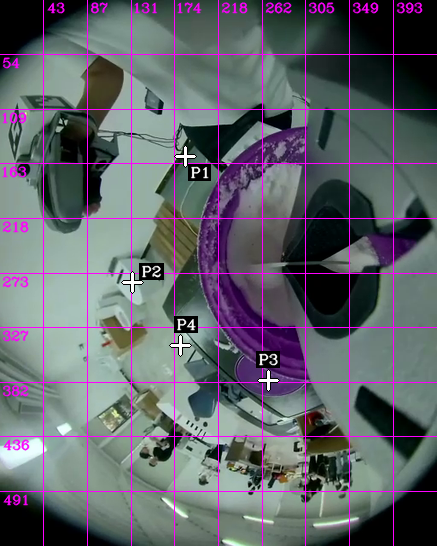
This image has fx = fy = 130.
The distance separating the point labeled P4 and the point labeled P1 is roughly 264 centimetres.
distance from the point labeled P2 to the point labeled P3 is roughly 170 centimetres
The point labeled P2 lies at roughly 144 centimetres from the camera.
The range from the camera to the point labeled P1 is 112 centimetres.
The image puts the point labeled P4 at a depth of 190 centimetres.
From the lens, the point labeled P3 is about 23 centimetres away.
